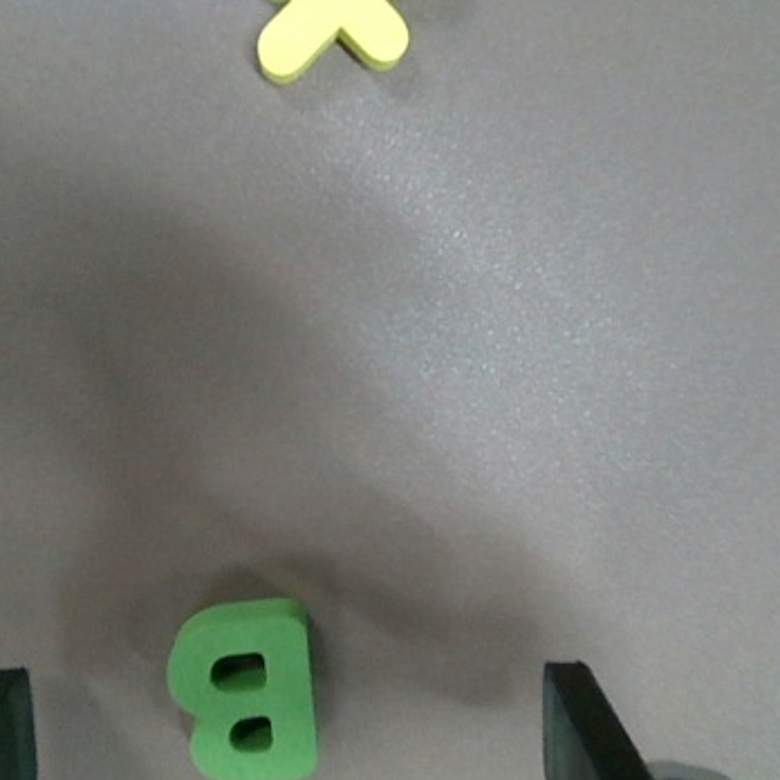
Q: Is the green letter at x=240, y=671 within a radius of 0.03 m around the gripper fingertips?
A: yes
